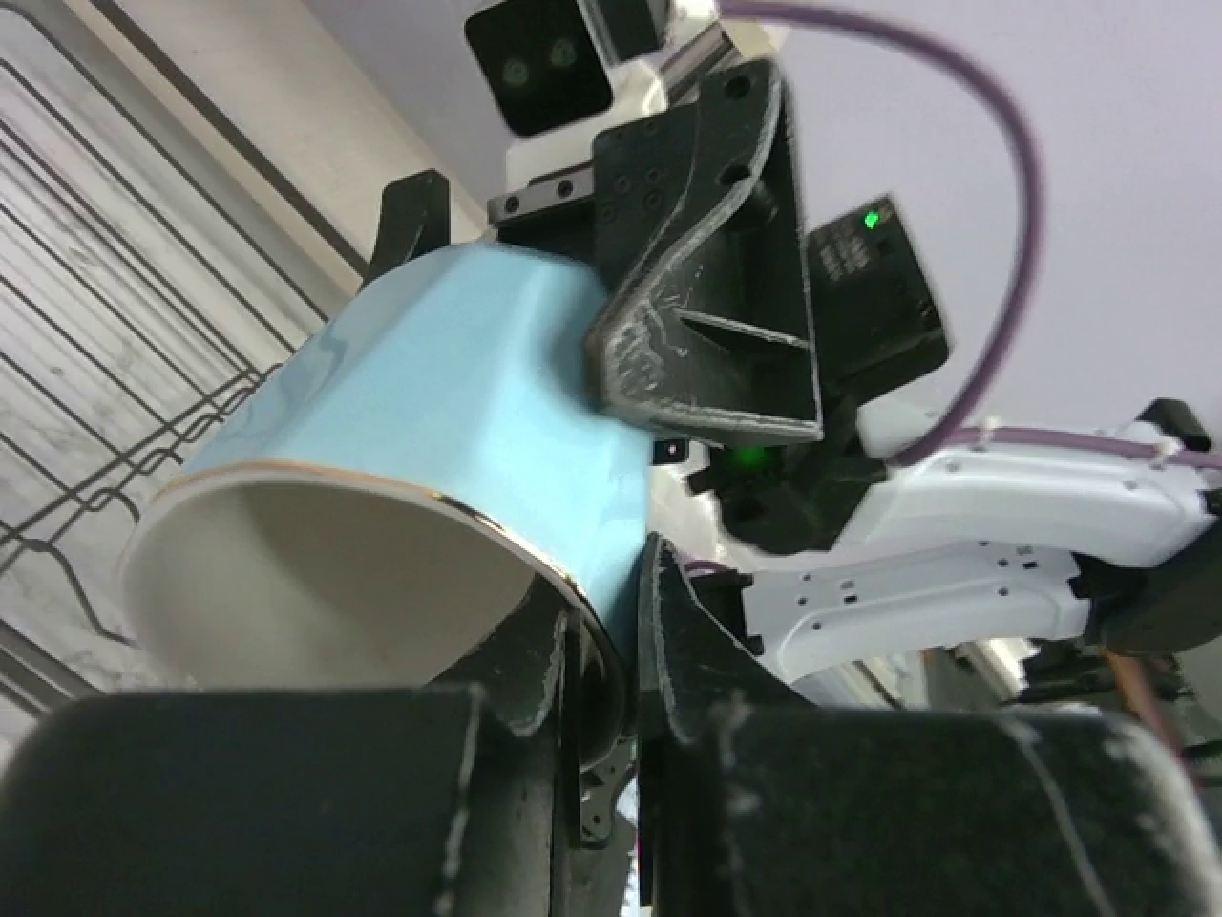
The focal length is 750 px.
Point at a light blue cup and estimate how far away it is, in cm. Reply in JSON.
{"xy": [422, 467], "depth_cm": 9.9}
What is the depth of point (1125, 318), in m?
0.66
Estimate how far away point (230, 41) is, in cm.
50.2
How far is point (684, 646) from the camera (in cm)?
9.0
